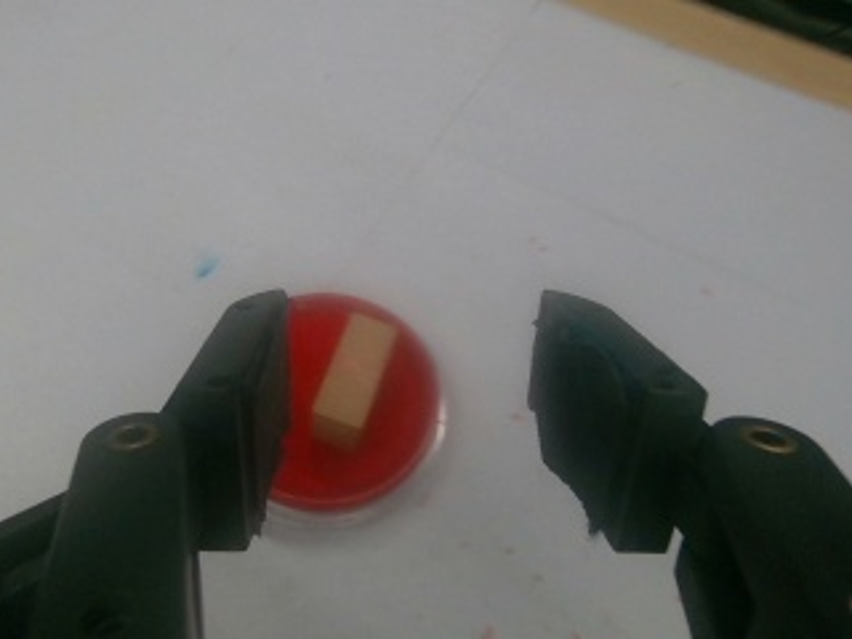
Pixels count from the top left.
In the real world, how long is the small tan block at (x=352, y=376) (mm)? 40 millimeters.
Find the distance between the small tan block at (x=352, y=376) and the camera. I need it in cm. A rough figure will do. 17 centimeters.
